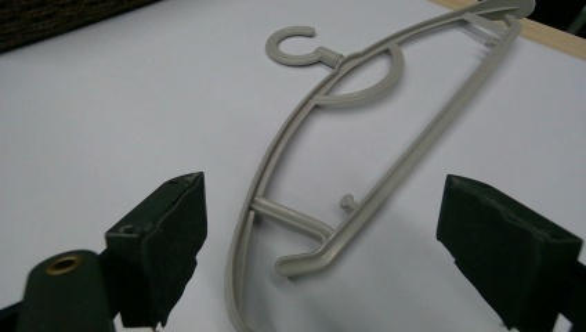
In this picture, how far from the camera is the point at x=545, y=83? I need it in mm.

266

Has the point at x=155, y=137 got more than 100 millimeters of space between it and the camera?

Yes

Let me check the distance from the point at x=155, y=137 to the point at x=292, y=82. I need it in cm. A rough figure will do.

12

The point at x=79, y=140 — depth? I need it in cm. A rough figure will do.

23

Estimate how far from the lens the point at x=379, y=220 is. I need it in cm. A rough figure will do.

19

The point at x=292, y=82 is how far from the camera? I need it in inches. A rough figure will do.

10

